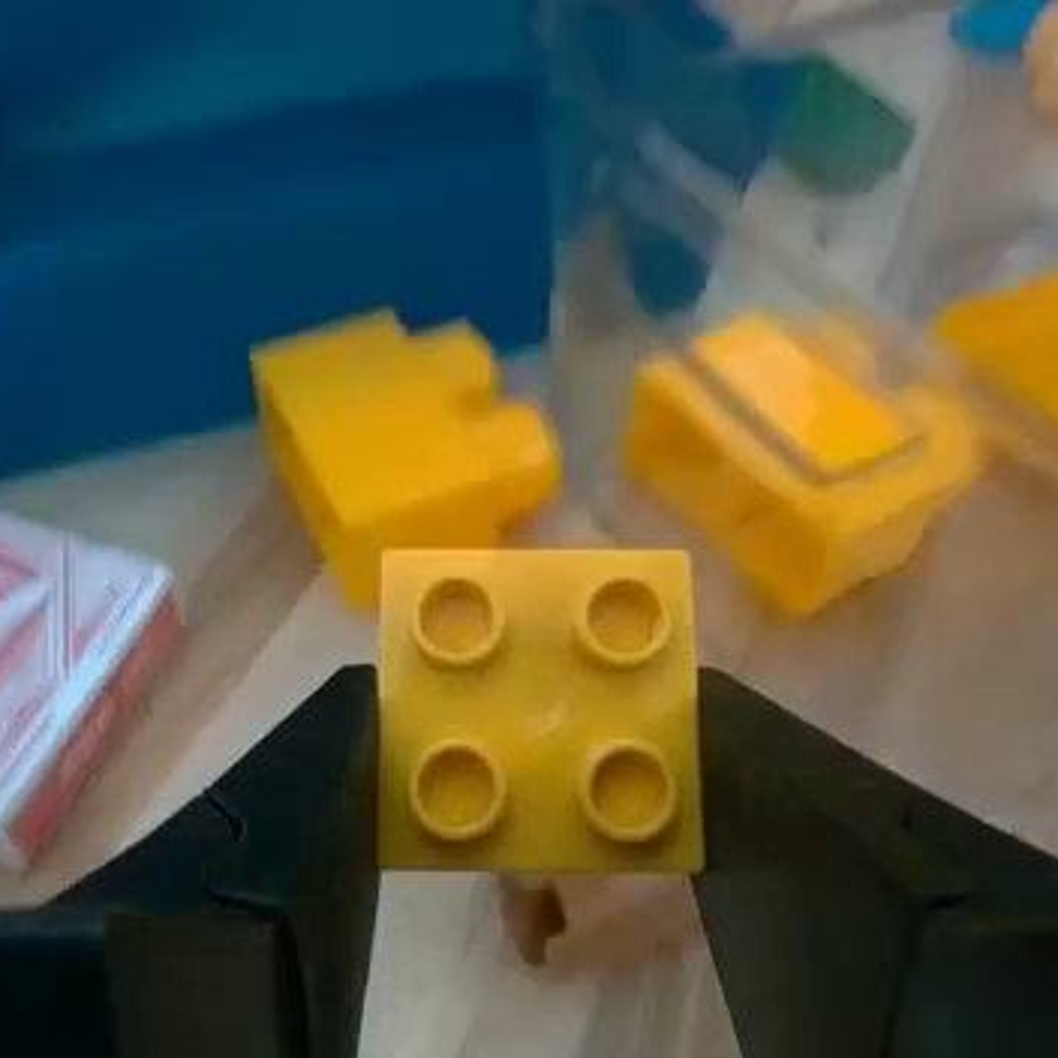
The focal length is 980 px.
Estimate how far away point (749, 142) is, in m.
0.263
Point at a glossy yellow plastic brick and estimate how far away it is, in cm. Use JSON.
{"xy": [539, 764], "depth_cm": 9.6}
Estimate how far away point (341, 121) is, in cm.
37.5
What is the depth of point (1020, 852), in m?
0.065
